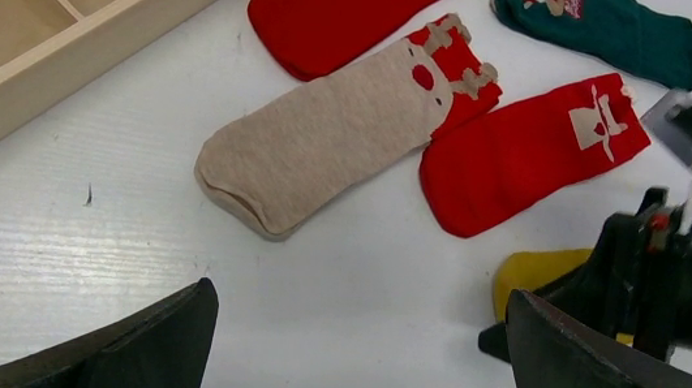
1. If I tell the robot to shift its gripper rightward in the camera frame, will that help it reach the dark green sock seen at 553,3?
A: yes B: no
A
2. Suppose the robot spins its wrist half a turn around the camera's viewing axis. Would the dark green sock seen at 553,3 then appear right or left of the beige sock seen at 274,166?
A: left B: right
A
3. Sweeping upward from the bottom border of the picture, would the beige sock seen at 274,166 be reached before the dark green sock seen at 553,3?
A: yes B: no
A
